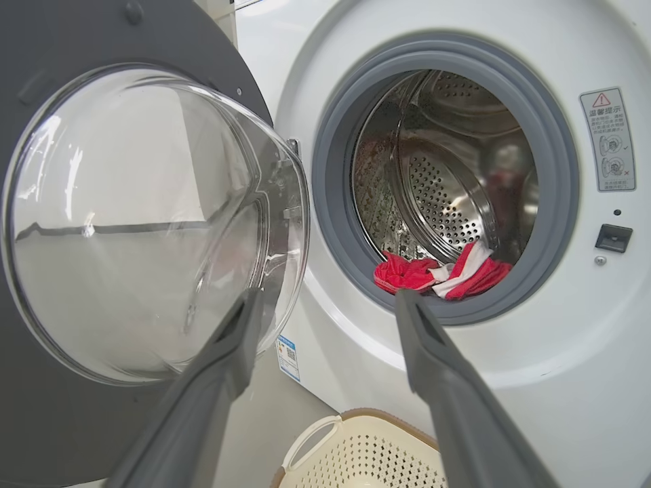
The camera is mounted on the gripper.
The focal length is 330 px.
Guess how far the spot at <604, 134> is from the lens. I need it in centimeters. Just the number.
27.2
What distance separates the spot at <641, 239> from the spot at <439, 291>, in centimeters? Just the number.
23.0
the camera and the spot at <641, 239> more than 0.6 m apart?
No.
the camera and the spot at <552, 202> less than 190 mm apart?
No.
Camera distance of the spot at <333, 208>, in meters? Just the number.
0.531
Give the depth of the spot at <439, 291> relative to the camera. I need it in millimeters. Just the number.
464
